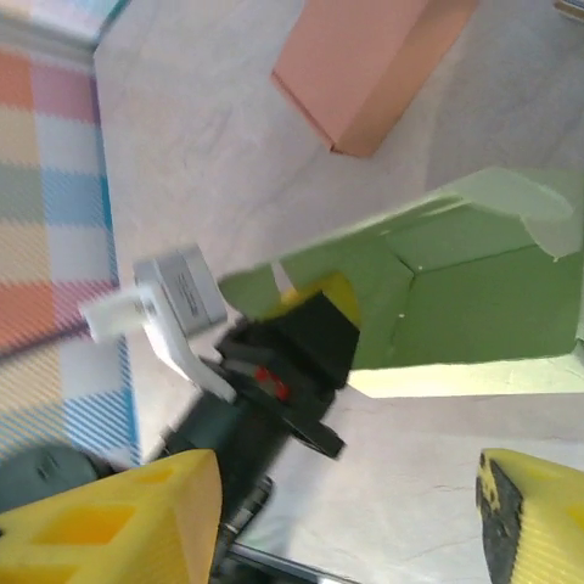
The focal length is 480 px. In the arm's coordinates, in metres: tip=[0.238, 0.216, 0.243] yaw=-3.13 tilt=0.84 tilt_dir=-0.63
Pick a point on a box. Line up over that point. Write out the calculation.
Box: pixel (478, 304)
Going straight down, the gripper lands at: (577, 375)
Error right in the picture ≈ -0.075 m
Error up in the picture ≈ 0.028 m
Picture right, in the arm's axes = (cos(yaw), sin(yaw)) = (cos(-3.13), sin(-3.13)) = (-1.000, -0.012)
Picture up, in the arm's axes = (-sin(yaw), cos(yaw)) = (0.012, -1.000)
Move = error right * picture right + error up * picture up = -0.075 * (-1.000, -0.012) + 0.028 * (0.012, -1.000) = (0.075, -0.027) m
Target = tip + move = (0.238, 0.216) + (0.075, -0.027) = (0.313, 0.189) m
Distance to move = sqrt(0.075^2 + (-0.027)^2) = 0.080 m
Lined up already (within 0.02 m)? 0.080 >= 0.02, so no
